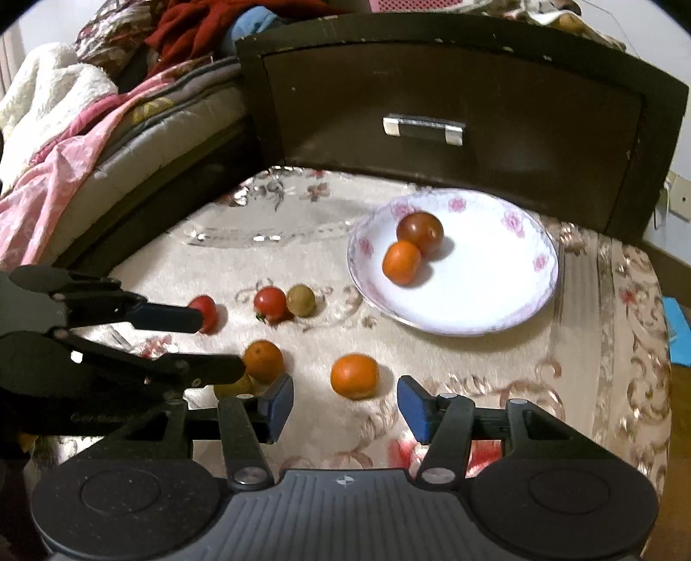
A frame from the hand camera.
Work out how far the dark red tomato at (x=421, y=233) is from the small orange at (x=402, y=263). Measure in cm. Round it. Return JSON.
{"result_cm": 4}
Using depth, how far is the white flowered plate at (x=454, y=328) from the metal handle at (x=423, y=127)? Measure in cm. Round it. Return JSON.
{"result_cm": 22}
Please compute the straight-line distance between the spot at (x=275, y=230) and the patterned cream cloth at (x=497, y=389). Measure in cm. Round it. Return JSON.
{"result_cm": 28}
How far into the scene is the patterned cream cloth at (x=497, y=389), counting from the camera? Measure in cm. Round it. Return JSON.
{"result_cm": 20}
